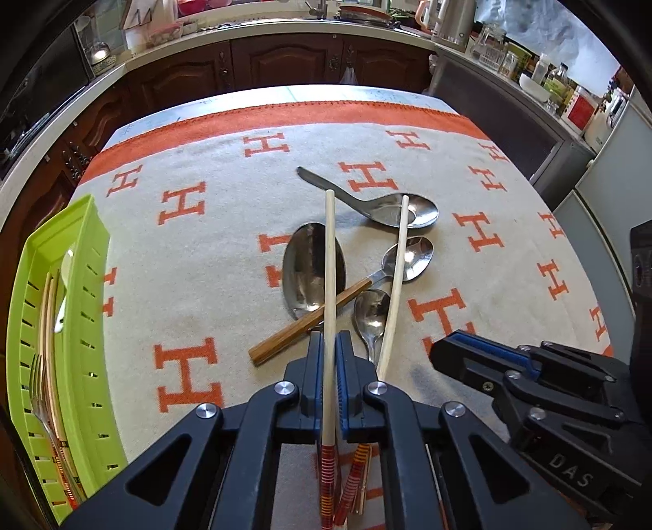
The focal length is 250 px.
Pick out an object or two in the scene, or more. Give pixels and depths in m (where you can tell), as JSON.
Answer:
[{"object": "green slotted tray", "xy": [95, 261]}, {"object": "wooden-handled utensil", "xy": [301, 326], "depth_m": 0.141}]

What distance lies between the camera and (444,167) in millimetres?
249

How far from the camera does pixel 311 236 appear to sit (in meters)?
0.152

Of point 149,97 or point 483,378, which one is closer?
point 483,378

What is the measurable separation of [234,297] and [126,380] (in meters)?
0.100

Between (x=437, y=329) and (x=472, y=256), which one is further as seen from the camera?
(x=472, y=256)

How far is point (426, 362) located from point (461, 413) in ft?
0.285

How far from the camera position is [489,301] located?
16.9 centimetres

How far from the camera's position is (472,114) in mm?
588

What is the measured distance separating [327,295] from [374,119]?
0.276 meters

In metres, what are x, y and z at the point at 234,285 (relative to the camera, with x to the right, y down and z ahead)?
(-0.060, 0.006, 0.160)

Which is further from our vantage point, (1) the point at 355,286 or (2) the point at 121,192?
(2) the point at 121,192

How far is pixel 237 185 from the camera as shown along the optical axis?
0.204m

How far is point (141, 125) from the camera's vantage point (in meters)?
0.276

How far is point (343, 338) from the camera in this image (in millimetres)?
113

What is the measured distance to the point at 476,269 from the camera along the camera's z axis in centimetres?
18.3

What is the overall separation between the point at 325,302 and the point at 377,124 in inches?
10.53

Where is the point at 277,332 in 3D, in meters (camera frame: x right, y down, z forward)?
(-0.027, 0.033, 0.140)
